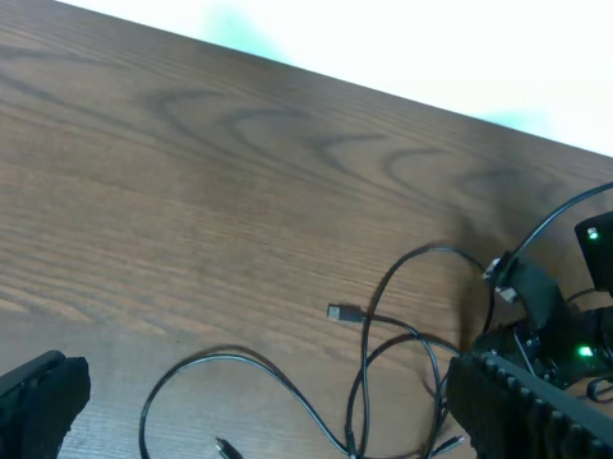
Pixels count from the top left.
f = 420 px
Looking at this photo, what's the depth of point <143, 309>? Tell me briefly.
The distance from the camera to point <143, 309> is 41.0 cm.
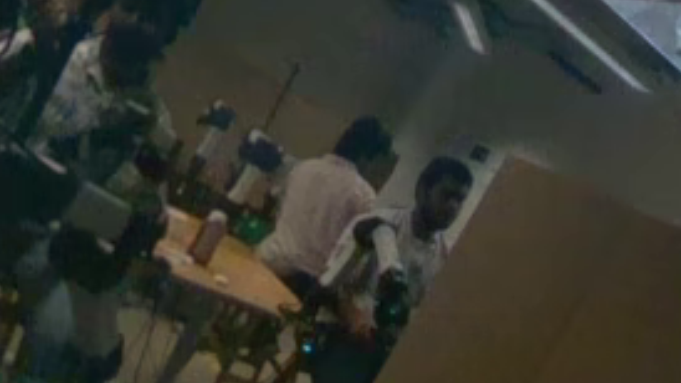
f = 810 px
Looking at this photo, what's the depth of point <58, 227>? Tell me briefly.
The distance from the camera to point <58, 227> is 62.5 cm.
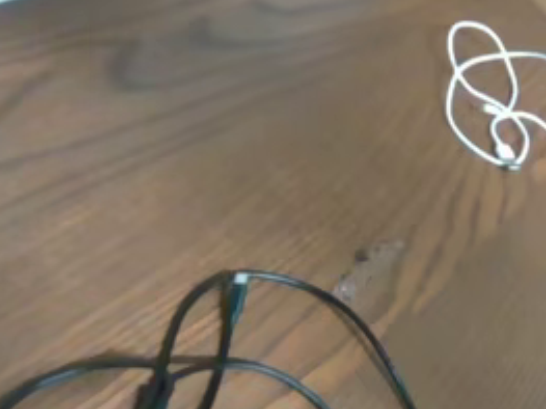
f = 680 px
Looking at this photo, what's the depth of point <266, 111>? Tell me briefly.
The distance from the camera to point <266, 111> is 53.4 cm.
